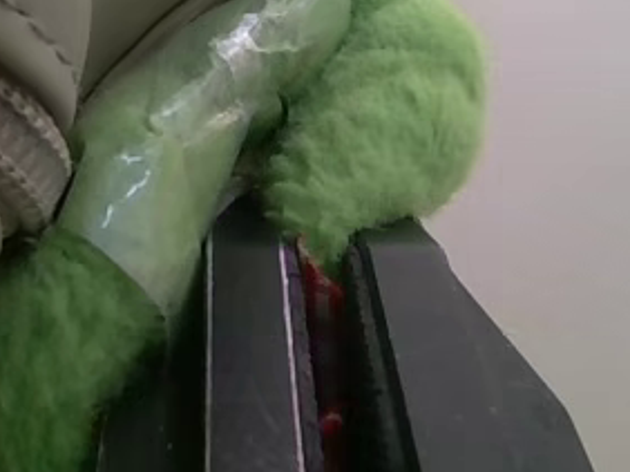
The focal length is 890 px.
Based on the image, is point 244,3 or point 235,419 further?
point 244,3

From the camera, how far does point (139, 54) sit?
8.2 centimetres

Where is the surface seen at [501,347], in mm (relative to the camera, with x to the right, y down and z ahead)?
(13, 8, 68)

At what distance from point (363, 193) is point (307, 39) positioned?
1.6 cm

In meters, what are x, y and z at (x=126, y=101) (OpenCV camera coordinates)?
(-0.016, -0.012, 0.075)

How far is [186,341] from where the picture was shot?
0.07 metres

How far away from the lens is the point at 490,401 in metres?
0.06

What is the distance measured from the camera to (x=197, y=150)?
0.07m

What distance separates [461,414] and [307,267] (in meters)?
0.02

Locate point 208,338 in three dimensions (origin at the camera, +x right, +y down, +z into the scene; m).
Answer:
(-0.008, 0.007, 0.064)

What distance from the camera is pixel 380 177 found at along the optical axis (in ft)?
0.26

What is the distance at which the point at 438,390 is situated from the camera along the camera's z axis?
0.06m

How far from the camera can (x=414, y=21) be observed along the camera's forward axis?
3.50 inches

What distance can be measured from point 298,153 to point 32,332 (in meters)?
0.03

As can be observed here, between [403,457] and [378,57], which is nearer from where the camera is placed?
[403,457]

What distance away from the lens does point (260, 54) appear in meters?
0.08

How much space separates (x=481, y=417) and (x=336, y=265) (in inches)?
0.76

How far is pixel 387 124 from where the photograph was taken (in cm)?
8.2
